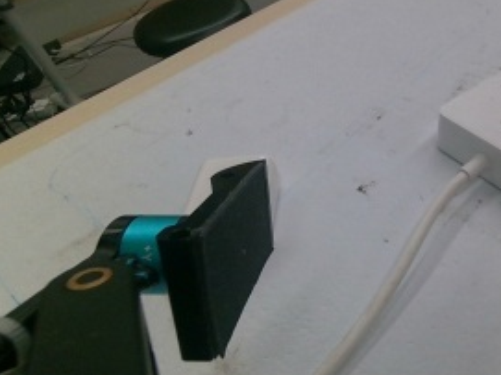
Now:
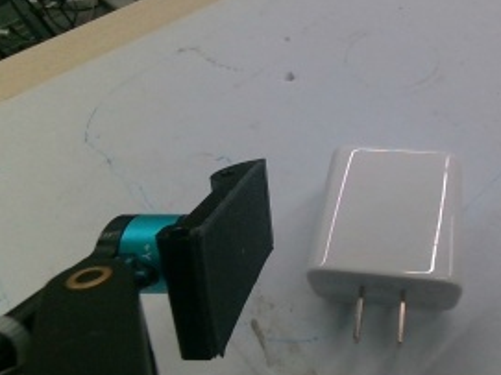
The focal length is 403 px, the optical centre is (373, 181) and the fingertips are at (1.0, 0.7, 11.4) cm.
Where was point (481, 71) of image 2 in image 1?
[312, 112]
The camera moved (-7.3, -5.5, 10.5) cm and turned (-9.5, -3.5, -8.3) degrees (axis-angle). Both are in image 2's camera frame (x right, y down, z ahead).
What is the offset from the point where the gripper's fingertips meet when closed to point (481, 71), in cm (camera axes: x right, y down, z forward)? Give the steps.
In image 1: (312, 112)
Lens distortion: small
With the camera's turn undone = (312, 112) rotated by (9.5, 3.5, 8.3) degrees = (351, 35)
Shift in x = 351 - 481 = -130 px
Pixels from centre = 351 - 373 = -22 px
Depth = (focal length * move right - pixels from centre * move ahead) / shift = (403 * (-7.3) - (-22) * 10.5) / (-130) = (-2941.9 - (-231)) / (-130) = -2710.9 / (-130) = 20.9 cm
Right of the camera = (x - centre x) * depth / focal length = (481 - 373) * 20.9 / 403 = 5.6 cm
Down from the camera = (y - centre y) * depth / focal length = (71 - 181) * 20.9 / 403 = -5.7 cm
Offset = (right, down, depth) - fingertips = (5.6, -5.7, 20.9) - (1.0, 0.7, 11.4) = (4.6, -6.4, 9.5) cm
Is that point where the fingertips would close? no
